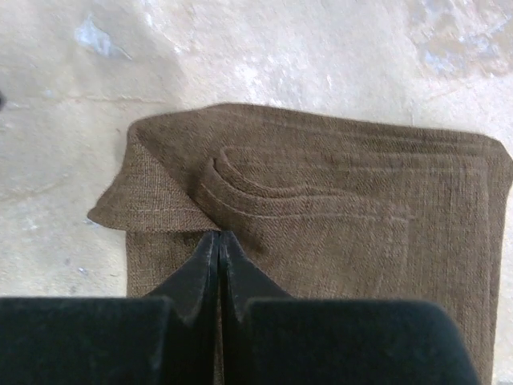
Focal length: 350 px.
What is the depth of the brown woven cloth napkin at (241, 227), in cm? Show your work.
Actual span ≈ 18.8 cm
Opposite edges: (93, 208), (499, 261)
Span in the image = √((499 - 93)² + (261 - 208)²) = 409 px
Distance = focal length × actual span / span in the image = 350 × 18.8 / 409 = 16.1 cm
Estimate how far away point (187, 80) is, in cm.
16.8
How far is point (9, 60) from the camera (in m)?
0.16
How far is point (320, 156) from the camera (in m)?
0.16
